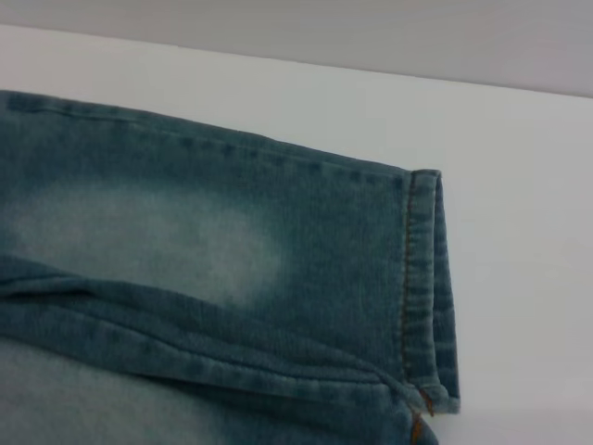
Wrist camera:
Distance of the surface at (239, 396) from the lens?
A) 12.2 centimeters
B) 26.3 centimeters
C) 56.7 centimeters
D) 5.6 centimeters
B
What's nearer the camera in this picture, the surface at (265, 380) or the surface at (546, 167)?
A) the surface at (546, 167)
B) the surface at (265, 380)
B
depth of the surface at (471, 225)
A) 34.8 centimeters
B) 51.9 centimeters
A
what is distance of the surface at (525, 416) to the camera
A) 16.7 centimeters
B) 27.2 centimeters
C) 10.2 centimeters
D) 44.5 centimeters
B
